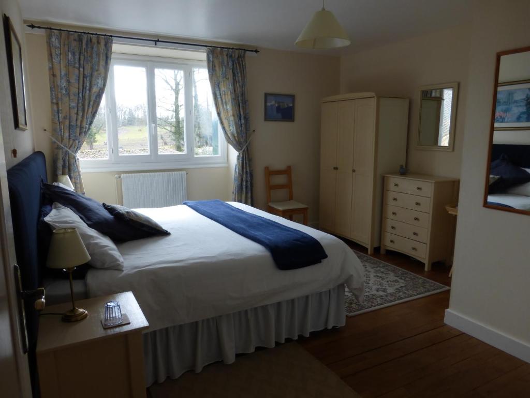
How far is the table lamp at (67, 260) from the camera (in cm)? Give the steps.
Edges: (69, 227), (66, 322)
Real span ≈ 39.0 cm
Apparent span = sqrt((69 - 66)^2 + (322 - 227)^2) = 95 px
Focal length ≈ 380 px
Distance = focal length * real span / apparent span = 380 * 39.0 / 95 = 156.0 cm
